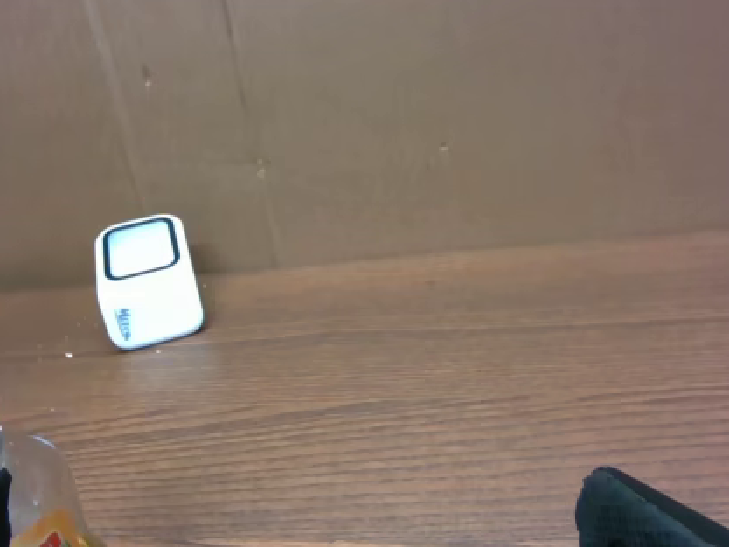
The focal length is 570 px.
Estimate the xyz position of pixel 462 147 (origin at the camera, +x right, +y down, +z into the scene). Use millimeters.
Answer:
(97, -127, 589)

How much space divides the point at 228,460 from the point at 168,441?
55 millimetres

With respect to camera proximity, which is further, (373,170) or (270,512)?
(373,170)

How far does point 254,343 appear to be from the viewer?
503mm

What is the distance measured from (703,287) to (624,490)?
0.49 m

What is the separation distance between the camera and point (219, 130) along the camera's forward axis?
0.60 meters

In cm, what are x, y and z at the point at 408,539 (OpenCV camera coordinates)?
(2.3, 14.1, 30.1)

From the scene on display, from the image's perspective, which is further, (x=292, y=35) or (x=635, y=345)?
(x=292, y=35)

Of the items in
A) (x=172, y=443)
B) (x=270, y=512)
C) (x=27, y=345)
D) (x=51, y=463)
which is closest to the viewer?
(x=51, y=463)

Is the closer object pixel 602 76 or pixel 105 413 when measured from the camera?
pixel 105 413

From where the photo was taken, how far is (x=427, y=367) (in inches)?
17.40

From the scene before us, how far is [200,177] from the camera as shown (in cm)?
62.0

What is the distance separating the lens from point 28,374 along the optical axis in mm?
495

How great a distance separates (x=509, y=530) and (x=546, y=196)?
1.272 ft

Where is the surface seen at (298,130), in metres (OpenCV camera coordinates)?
(-0.070, -0.149, 0.591)

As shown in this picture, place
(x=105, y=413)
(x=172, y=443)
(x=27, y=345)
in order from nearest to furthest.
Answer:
(x=172, y=443), (x=105, y=413), (x=27, y=345)

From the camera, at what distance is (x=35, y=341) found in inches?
21.87

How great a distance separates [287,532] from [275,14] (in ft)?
1.51

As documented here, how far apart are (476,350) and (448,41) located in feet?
0.96

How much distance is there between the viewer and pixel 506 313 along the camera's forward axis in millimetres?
504

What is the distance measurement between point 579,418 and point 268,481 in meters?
0.20

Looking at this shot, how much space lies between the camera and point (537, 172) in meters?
0.59

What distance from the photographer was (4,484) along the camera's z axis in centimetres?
8.9
